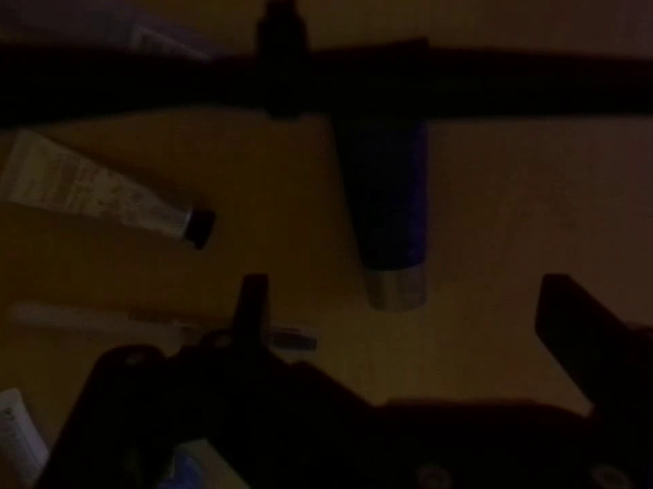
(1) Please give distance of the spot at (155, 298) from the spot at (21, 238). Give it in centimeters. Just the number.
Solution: 6.3
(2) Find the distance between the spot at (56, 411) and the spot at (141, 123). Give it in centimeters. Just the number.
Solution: 15.9
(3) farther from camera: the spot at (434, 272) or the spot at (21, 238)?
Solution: spot at (434, 272)
